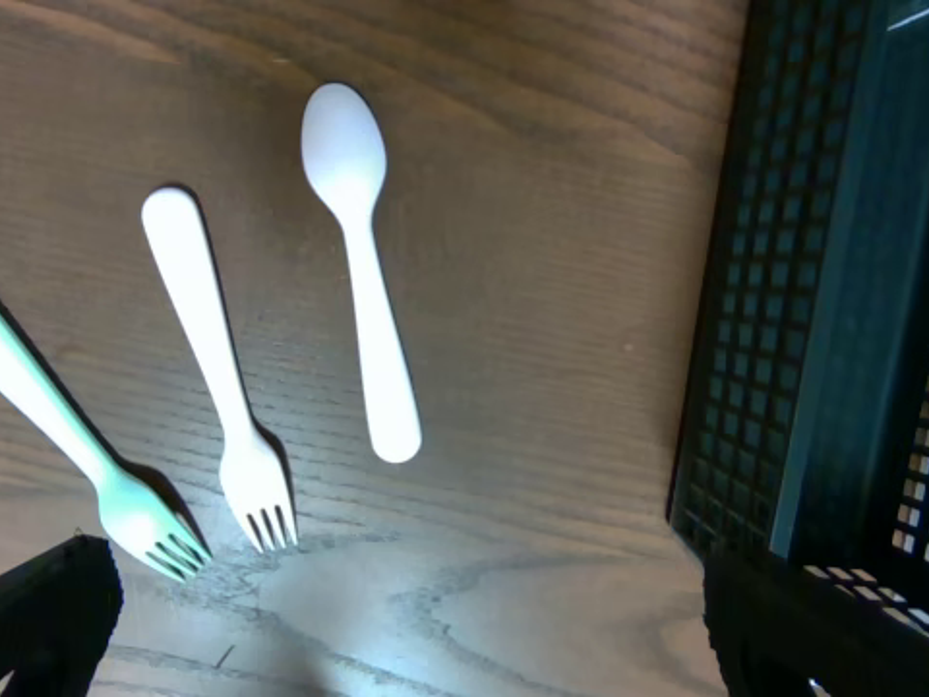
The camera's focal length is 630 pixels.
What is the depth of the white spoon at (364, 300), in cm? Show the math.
Real size ~ 16.0 cm
Edge pixels: (333, 83), (387, 459)
Apparent size = sqrt((387 - 333)**2 + (459 - 83)**2) = 380 px
Depth = focal length * real size / apparent size = 630 * 16.0 / 380 = 26.5 cm
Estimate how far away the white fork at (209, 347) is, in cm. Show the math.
Real size ~ 16.1 cm
Edge pixels: (159, 190), (275, 549)
Apparent size = sqrt((275 - 159)**2 + (549 - 190)**2) = 377 px
Depth = focal length * real size / apparent size = 630 * 16.1 / 377 = 26.9 cm
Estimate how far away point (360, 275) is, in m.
0.27
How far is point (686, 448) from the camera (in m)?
0.29
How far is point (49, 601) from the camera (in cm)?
8.1
